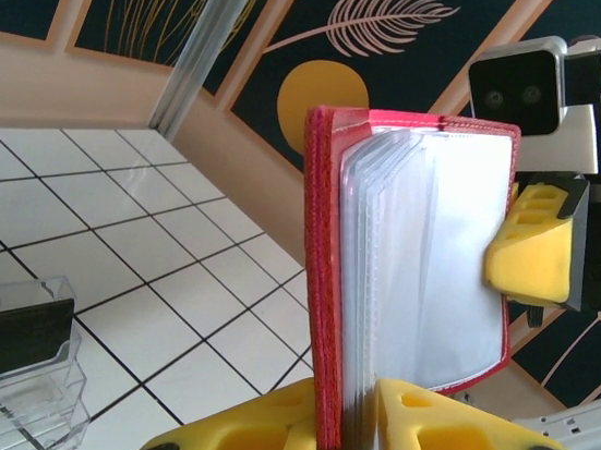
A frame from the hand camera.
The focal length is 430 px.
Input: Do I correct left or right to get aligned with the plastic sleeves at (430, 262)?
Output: Right
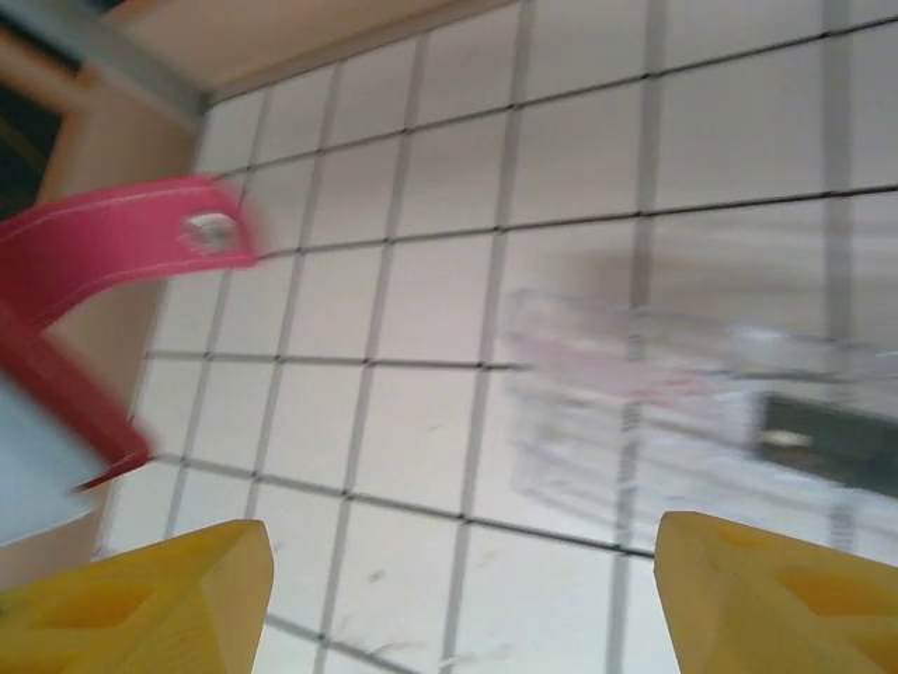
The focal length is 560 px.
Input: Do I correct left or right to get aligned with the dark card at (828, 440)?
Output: Right
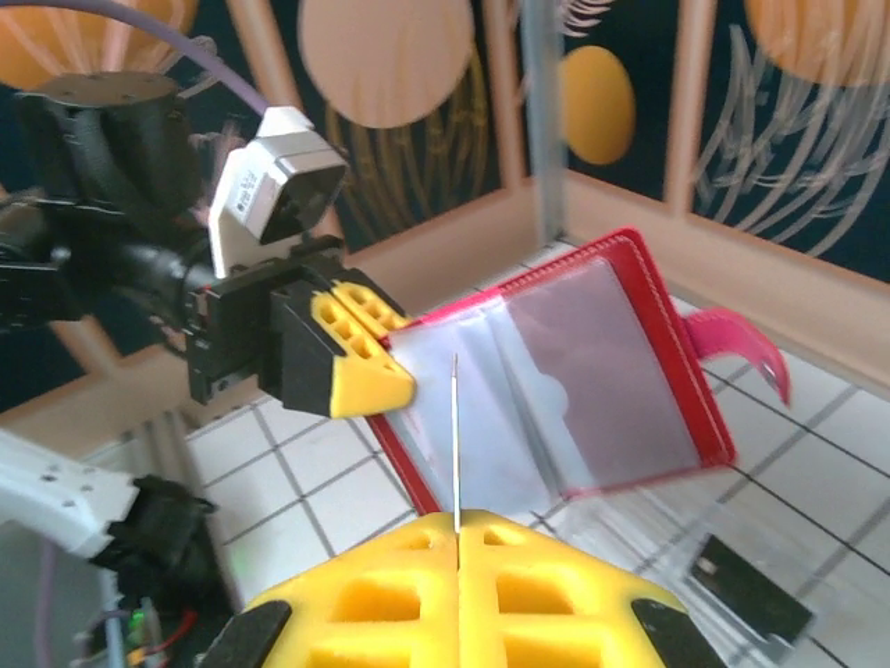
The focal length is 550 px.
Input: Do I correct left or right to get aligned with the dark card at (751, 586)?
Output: Right
